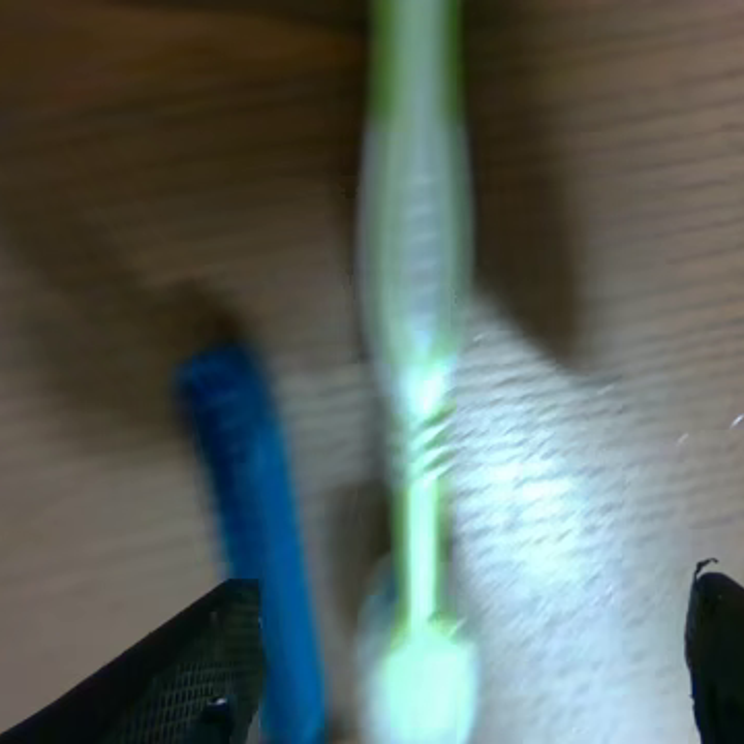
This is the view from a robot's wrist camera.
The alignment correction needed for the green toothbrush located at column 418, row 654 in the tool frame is 0 in to the left and 1 in down.
